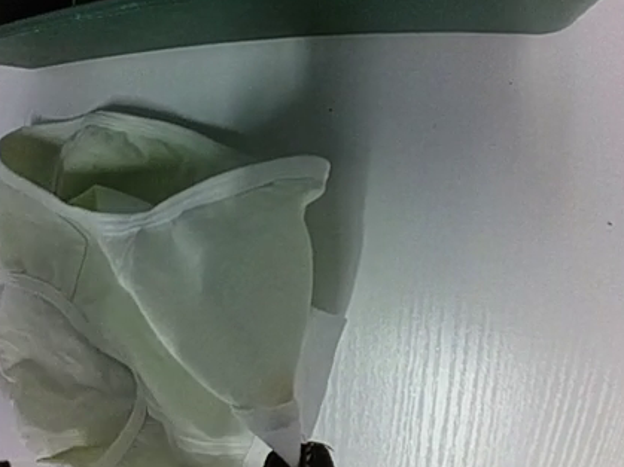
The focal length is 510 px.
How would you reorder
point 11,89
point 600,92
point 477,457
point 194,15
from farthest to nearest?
point 11,89, point 477,457, point 600,92, point 194,15

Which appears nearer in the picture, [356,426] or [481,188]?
[481,188]

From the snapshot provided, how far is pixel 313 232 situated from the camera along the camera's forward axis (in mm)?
212

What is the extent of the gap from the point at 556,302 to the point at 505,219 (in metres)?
0.040

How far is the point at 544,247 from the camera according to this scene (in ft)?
0.616

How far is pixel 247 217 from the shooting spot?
202 mm

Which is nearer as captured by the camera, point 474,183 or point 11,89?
point 474,183

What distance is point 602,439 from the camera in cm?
18.7

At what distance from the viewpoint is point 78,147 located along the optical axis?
22.2cm

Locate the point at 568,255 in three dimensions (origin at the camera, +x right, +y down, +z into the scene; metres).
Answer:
(0.101, 0.009, 0.185)

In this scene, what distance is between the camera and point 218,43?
0.213 meters

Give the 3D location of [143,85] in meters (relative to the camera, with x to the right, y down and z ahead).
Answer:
(-0.080, -0.070, 0.228)

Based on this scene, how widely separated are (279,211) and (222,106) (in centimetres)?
5.7

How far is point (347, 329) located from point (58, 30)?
0.532 feet

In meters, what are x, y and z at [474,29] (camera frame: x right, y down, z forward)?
(0.062, -0.077, 0.177)

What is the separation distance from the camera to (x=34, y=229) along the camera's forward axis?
0.211m

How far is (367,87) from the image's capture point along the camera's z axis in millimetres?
200

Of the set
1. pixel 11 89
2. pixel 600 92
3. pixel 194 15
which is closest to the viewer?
pixel 194 15

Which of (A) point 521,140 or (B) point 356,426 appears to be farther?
(B) point 356,426

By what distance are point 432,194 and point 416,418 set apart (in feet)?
0.315

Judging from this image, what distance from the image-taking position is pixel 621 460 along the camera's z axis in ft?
0.606

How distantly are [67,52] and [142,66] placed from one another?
0.037 m

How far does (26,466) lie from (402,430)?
0.820 ft
